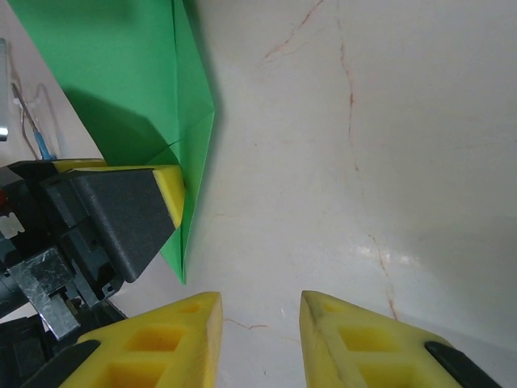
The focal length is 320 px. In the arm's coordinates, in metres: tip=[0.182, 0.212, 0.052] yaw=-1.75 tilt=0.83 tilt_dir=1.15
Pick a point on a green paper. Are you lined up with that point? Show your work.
Green paper: at (123, 56)
Where the gripper would land if it went straight down: (343, 259)
Offset right in the picture ≈ -0.114 m
Offset up in the picture ≈ 0.080 m
Picture right, in the arm's axes = (cos(yaw), sin(yaw)) = (cos(-1.75), sin(-1.75)) = (-0.178, -0.984)
Picture up, in the arm's axes = (-sin(yaw), cos(yaw)) = (0.984, -0.178)
Move = offset right × picture right + offset up × picture up = -0.114 × (-0.178, -0.984) + 0.080 × (0.984, -0.178) = (0.099, 0.098) m
Target = tip + move = (0.182, 0.212) + (0.099, 0.098) = (0.281, 0.310) m
Distance to move = √(0.099² + 0.098²) = 0.139 m
Lined up (within 0.02 m)? 0.139 ≥ 0.02, so no
